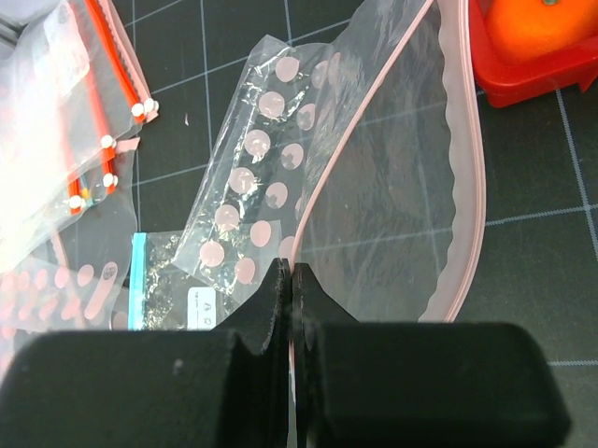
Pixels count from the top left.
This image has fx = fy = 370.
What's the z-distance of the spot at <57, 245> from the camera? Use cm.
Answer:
Maybe 46.3 cm.
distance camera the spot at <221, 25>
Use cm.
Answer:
40.9 cm from the camera.
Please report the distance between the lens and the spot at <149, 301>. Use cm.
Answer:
Roughly 39.5 cm from the viewpoint.
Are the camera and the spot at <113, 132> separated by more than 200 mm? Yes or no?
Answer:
yes
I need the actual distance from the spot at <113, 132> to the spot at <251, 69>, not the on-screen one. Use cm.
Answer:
Looks like 19.7 cm.
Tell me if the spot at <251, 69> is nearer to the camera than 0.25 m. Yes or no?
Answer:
no
